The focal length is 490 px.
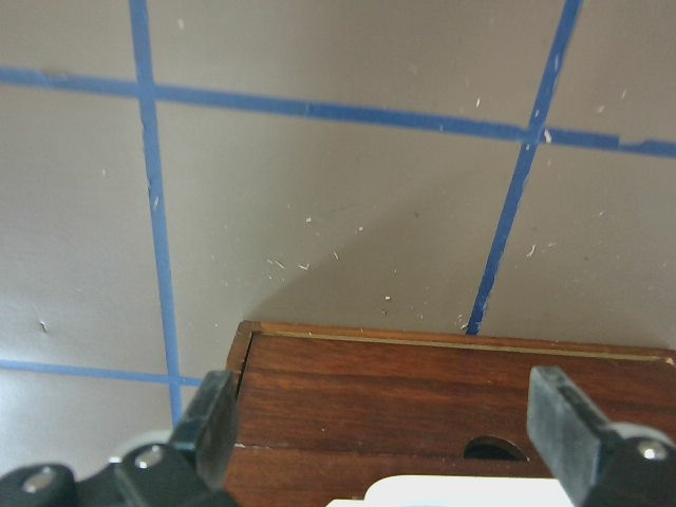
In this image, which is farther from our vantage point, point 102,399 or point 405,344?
point 102,399

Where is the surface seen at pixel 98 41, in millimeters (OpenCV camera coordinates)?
(-144, -122, 286)

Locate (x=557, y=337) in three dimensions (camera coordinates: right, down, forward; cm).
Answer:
(16.6, 6.7, 38.9)

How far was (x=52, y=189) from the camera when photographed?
334mm

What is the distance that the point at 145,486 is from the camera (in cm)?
8.7

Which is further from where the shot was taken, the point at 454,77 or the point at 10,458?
the point at 10,458

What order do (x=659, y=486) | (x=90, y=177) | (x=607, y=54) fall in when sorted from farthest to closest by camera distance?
(x=90, y=177) → (x=607, y=54) → (x=659, y=486)

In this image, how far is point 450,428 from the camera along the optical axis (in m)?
0.313

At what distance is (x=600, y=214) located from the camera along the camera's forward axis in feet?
1.096

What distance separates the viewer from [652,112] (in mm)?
298

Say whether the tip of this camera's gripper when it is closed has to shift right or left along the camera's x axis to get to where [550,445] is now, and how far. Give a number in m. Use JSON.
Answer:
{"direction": "right", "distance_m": 0.041}

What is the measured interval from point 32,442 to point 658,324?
0.558 meters

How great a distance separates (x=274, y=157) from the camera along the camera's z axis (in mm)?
319

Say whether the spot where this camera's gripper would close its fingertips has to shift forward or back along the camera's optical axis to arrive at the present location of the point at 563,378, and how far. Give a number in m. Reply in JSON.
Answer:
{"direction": "back", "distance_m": 0.029}

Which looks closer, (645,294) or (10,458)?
(645,294)

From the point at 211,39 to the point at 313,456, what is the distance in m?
0.246

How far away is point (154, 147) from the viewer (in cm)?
31.8

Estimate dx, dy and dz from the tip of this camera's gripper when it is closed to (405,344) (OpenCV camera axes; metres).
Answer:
(0.033, 0.032, 0.215)

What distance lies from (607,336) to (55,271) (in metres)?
0.426

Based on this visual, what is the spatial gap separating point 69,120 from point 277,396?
0.720 feet

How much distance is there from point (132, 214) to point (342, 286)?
0.157 metres

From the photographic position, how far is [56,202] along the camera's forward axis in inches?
13.35

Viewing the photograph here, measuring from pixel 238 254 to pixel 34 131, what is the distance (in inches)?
5.93

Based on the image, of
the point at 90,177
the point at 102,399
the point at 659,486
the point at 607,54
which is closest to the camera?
the point at 659,486

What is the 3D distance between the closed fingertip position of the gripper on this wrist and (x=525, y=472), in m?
0.172

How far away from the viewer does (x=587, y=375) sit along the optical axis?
1.231 feet

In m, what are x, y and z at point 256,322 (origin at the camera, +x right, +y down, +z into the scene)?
(-0.069, 0.054, 0.380)
